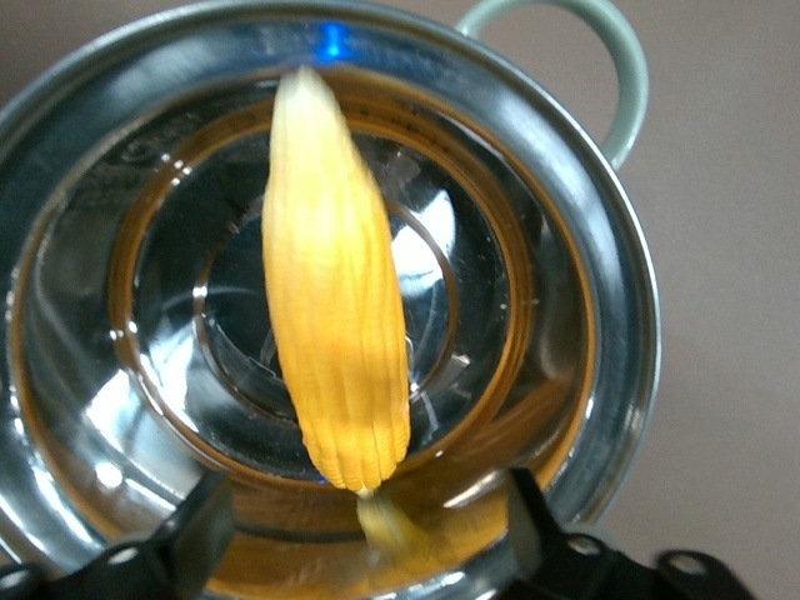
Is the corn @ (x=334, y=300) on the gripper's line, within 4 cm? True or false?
false
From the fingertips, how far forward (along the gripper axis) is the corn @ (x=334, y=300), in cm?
1.2 cm
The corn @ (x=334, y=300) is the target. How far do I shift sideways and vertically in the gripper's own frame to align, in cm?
left by 1.3 cm and up by 5.9 cm
